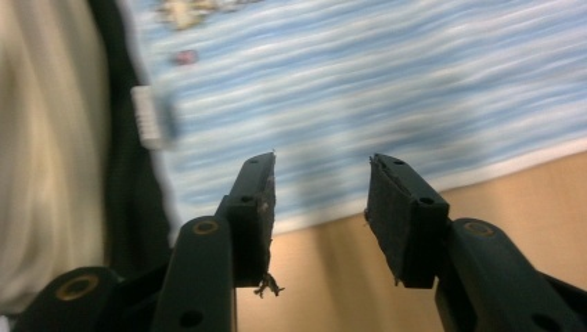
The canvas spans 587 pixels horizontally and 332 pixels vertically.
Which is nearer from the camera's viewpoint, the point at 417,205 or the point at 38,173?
the point at 417,205

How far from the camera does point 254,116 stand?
0.522ft

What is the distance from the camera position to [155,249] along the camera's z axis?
6.25 inches

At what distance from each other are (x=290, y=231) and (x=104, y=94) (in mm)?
125

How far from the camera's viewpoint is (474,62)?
15.5 cm

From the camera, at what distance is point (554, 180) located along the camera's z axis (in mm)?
151

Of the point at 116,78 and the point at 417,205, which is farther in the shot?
the point at 116,78

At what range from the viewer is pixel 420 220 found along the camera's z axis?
0.072m

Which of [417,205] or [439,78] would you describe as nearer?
[417,205]

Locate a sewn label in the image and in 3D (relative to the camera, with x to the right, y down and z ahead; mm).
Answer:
(148, 116), at (-77, -26, 161)

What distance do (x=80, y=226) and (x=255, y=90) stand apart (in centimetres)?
11.5

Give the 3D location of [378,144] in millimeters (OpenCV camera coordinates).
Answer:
(44, -11, 156)

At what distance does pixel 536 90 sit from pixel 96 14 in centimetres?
23.8

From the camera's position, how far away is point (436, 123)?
0.507ft

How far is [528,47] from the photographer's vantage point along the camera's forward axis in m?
0.154

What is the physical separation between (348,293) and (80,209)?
0.476 ft

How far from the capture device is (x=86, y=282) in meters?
0.056

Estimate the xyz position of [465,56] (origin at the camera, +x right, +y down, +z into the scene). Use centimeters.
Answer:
(9.0, -5.7, 15.5)
